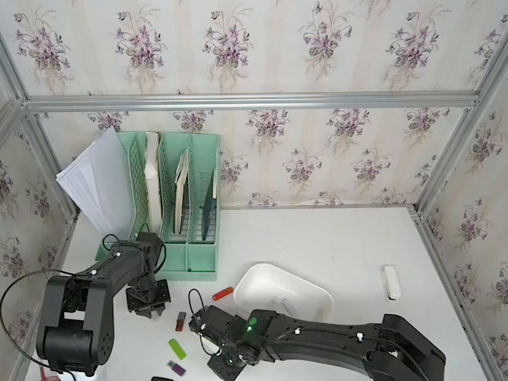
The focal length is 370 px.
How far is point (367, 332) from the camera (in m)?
0.51
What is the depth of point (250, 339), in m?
0.61
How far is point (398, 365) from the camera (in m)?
0.47
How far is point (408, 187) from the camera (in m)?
1.24
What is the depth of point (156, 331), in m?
0.95
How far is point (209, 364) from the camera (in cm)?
75.0
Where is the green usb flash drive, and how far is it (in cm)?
(178, 350), 91.2 cm
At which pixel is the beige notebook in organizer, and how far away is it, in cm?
(179, 197), 103.3 cm
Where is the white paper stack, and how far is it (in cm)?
(109, 198), 99.2 cm
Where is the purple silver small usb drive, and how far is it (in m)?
(177, 368), 0.885 m
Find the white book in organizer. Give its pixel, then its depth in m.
(152, 199), 1.009 m
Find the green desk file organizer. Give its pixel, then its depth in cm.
(173, 195), 102.8 cm
